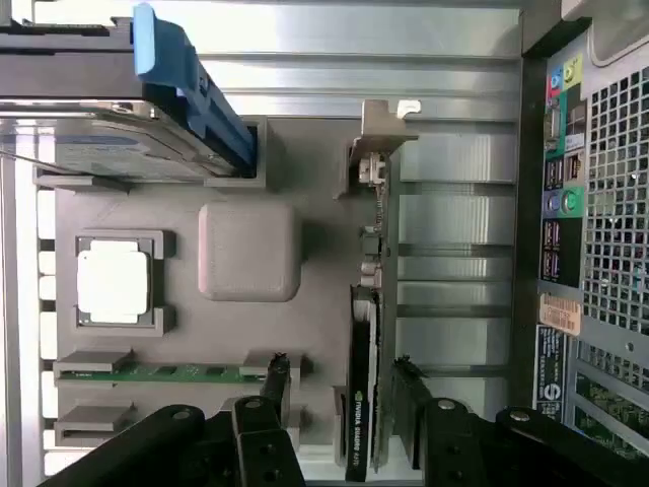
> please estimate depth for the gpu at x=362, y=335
18.2 cm.
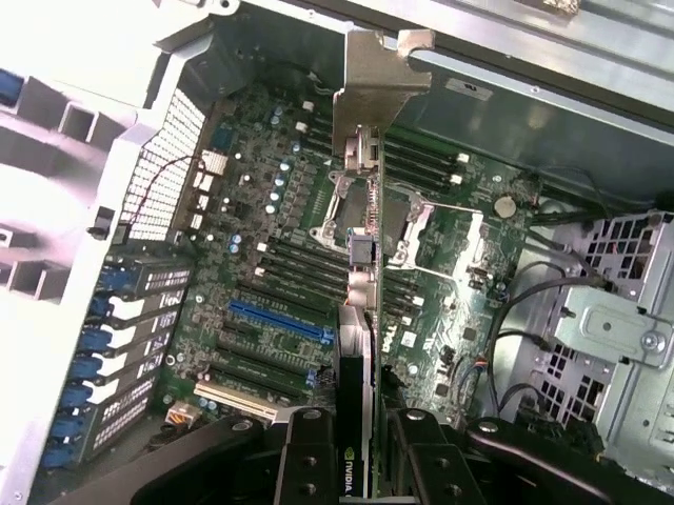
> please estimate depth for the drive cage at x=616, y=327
30.7 cm.
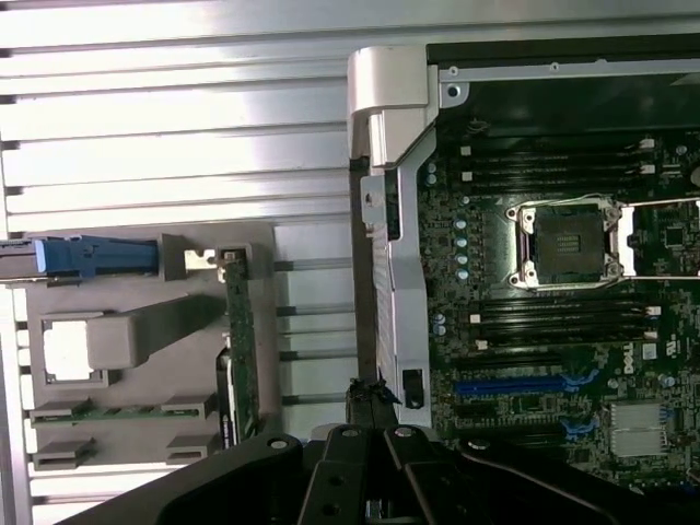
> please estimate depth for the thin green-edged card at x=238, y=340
31.1 cm.
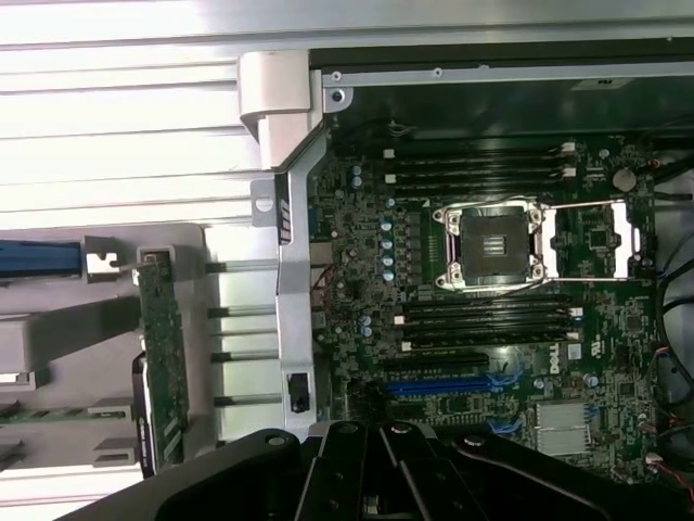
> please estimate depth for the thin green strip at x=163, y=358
31.4 cm.
